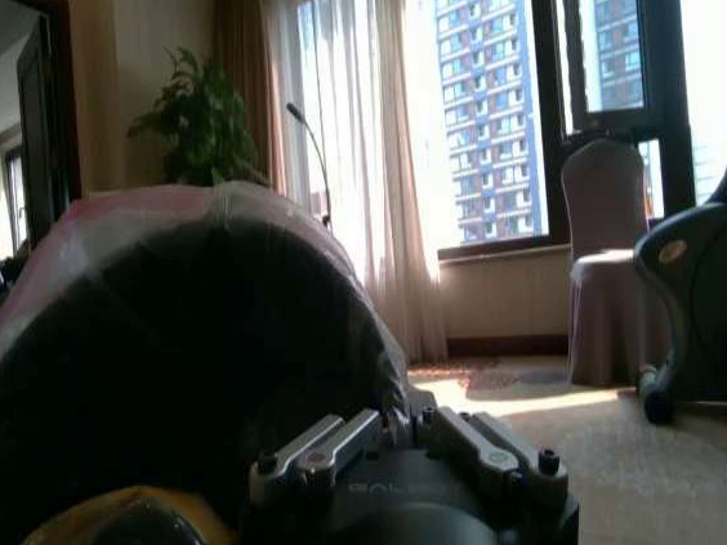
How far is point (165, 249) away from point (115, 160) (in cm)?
301.6

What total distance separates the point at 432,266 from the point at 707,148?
5.054ft

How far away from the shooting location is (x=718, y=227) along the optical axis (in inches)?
53.57

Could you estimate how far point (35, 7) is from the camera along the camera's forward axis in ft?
9.074

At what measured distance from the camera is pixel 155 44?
296.5 centimetres

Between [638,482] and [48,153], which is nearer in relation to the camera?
[638,482]

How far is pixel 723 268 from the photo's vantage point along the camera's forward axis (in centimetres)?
135.1

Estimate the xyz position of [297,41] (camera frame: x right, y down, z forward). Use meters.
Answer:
(-0.508, -1.329, 3.210)

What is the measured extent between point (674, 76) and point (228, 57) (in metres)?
3.042

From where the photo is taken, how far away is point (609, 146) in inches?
87.85

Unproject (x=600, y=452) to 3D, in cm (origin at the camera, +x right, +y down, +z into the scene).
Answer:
(70.5, 40.4, 123.1)

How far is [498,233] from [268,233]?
266.9 centimetres

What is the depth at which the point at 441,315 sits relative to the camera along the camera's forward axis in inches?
107.59

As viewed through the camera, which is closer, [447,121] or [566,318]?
[566,318]

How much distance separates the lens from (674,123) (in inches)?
85.91

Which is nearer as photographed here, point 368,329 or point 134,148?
point 368,329

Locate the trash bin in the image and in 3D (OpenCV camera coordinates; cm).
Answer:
[174, 348], at (-9.7, 2.9, 21.7)

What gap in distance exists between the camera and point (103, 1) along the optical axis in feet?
9.043
